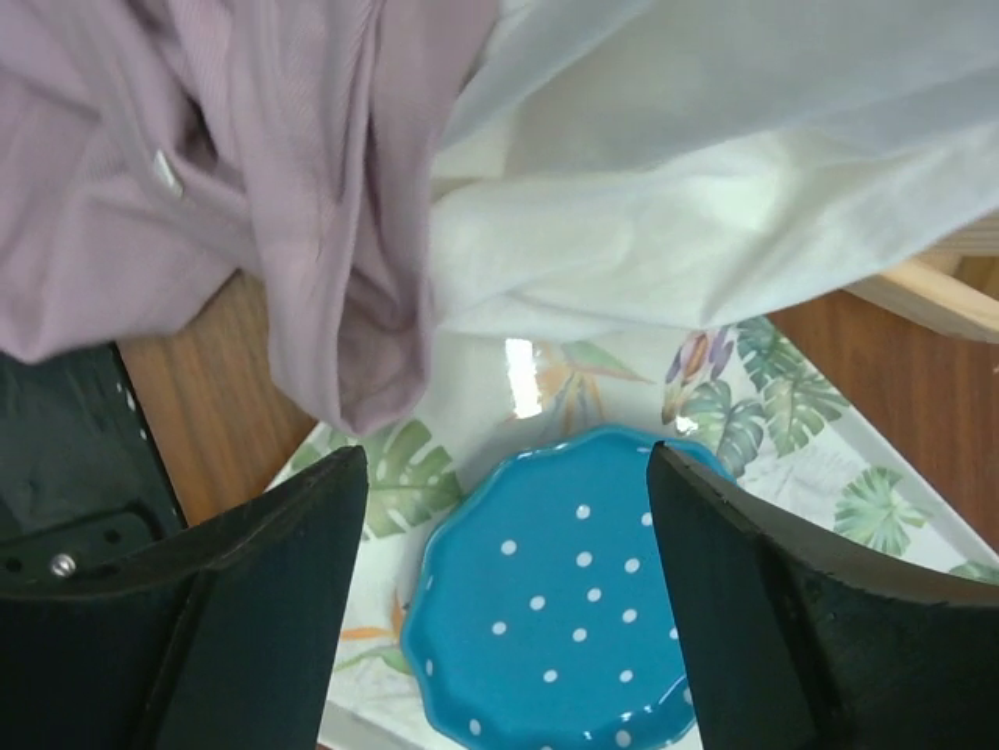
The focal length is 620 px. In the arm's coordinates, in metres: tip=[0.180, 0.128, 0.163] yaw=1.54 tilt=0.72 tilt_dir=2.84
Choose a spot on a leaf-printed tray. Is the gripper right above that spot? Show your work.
Leaf-printed tray: pixel (734, 389)
Going straight down, the gripper lands at: (436, 365)
Offset right in the image ≈ 0.161 m
Offset up in the image ≈ -0.018 m
Image right, in the arm's axes = (cos(yaw), sin(yaw)) = (cos(1.54), sin(1.54)) = (0.031, 1.000)
Image up, in the arm's axes = (-sin(yaw), cos(yaw)) = (-1.000, 0.031)
Move = offset right · image right + offset up · image up = 0.161 · (0.031, 1.000) + (-0.018) · (-1.000, 0.031) = (0.023, 0.160) m
Target = tip + move = (0.180, 0.128) + (0.023, 0.160) = (0.203, 0.288) m
Distance to move = √(0.023² + 0.160²) = 0.162 m
Lined up (within 0.02 m)? 0.162 ≥ 0.02, so no
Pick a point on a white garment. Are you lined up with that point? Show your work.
White garment: pixel (831, 141)
Going straight down, the gripper lands at: (436, 365)
Offset right in the image ≈ 0.126 m
Offset up in the image ≈ 0.090 m
Image right, in the arm's axes = (cos(yaw), sin(yaw)) = (cos(1.54), sin(1.54)) = (0.031, 1.000)
Image up, in the arm's axes = (-sin(yaw), cos(yaw)) = (-1.000, 0.031)
Move = offset right · image right + offset up · image up = 0.126 · (0.031, 1.000) + 0.090 · (-1.000, 0.031) = (-0.086, 0.129) m
Target = tip + move = (0.180, 0.128) + (-0.086, 0.129) = (0.094, 0.257) m
Distance to move = √((-0.086)² + 0.129²) = 0.155 m
Lined up (within 0.02 m)? 0.155 ≥ 0.02, so no
